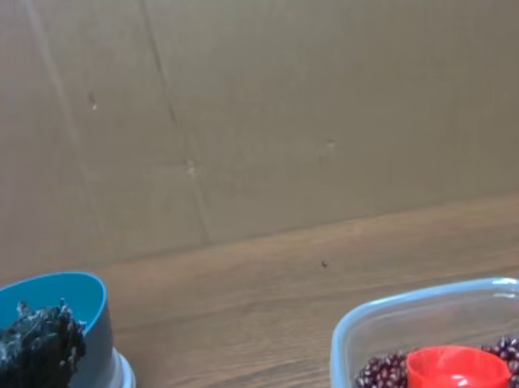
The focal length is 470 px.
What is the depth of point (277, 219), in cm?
65.5
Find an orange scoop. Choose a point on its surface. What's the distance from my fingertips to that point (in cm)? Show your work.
Where the fingertips would meet: pixel (314, 332), depth ~ 9.5 cm
Orange scoop: pixel (468, 367), depth ~ 31.5 cm
Ahead = object depth - fingertip depth = 31.5 - 9.5 = 22.0 cm
Right of the fingertips ~ 10.4 cm
Down from the fingertips ~ 10.5 cm
Total distance = sqrt(ahead**2 + right**2 + down**2) = sqrt(22.0**2 + 10.4**2 + 10.5**2) = 26.5 cm
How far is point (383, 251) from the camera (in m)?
0.559
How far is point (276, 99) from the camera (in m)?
0.604
